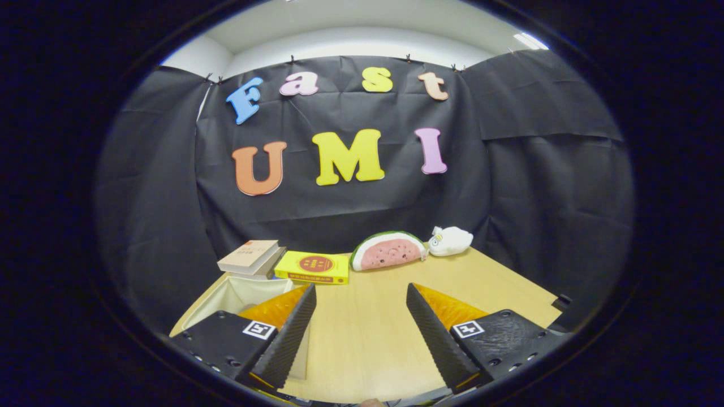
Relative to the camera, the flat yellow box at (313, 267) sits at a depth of 0.610 m.
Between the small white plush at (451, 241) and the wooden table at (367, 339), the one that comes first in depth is the wooden table.
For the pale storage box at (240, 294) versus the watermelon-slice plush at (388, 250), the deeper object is the watermelon-slice plush.
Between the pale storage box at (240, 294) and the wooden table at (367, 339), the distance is 0.340 m.
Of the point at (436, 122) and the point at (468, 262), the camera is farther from the point at (436, 122).
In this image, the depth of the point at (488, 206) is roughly 1.048 m.
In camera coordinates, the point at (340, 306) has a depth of 0.455 m.
